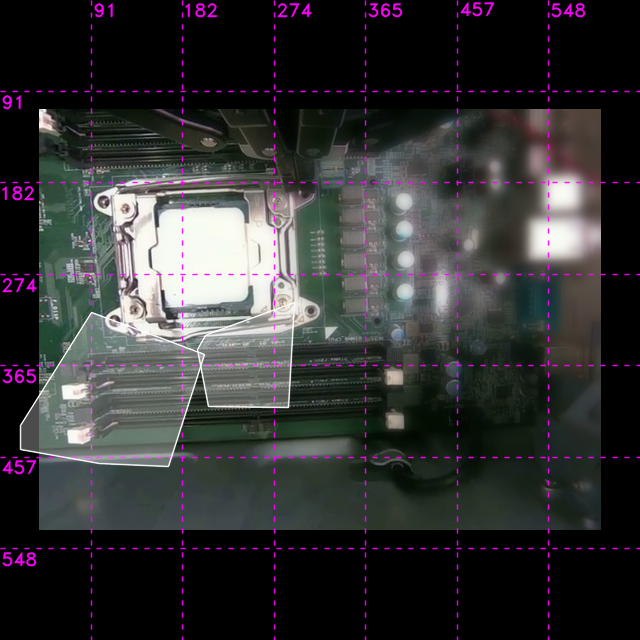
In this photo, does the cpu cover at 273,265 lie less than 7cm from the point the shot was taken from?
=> no
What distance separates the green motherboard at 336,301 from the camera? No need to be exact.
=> 17cm, roughly.
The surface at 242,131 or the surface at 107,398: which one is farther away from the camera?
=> I'd go with the surface at 107,398.
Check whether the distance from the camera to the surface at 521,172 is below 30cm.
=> yes
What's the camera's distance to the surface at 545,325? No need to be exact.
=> Around 16cm.
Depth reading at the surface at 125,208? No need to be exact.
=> It's 16cm away.
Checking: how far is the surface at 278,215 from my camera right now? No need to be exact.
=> Depth: 16cm.
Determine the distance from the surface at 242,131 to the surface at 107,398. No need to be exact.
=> Approximately 14cm.
